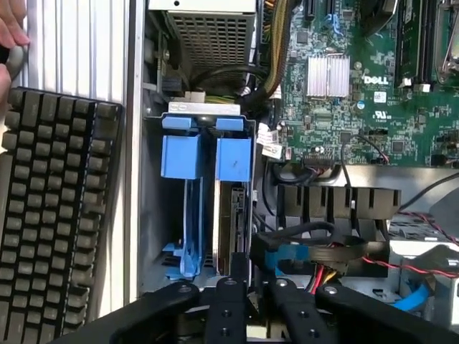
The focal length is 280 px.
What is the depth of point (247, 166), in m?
0.177
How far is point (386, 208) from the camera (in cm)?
23.7
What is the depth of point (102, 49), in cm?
33.6
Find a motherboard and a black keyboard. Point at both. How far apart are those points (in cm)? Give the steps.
Motherboard: pixel (346, 85), depth ≈ 29.8 cm
Black keyboard: pixel (61, 141), depth ≈ 30.6 cm
Difference across the image ≈ 31.4 cm
Depth difference = 30.6 − 29.8 = 0.8 cm
Total distance = √(difference across the image² + depth difference²) = √(31.4² + 0.8²) = 31.4 cm
